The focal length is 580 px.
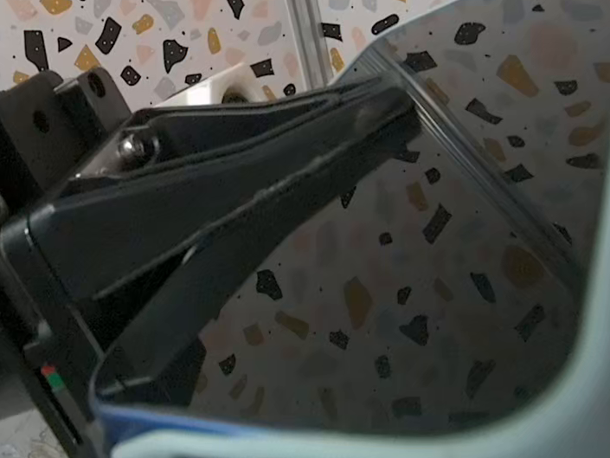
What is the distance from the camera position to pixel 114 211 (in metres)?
0.11

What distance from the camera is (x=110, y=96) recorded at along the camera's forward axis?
156mm

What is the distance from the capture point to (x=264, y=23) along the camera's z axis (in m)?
0.84

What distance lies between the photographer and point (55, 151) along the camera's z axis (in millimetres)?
138

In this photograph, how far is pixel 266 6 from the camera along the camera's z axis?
2.751ft

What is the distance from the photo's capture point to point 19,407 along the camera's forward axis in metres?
0.15

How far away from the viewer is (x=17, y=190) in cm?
12.7

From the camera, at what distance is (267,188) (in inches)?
4.65

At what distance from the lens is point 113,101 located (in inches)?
6.17
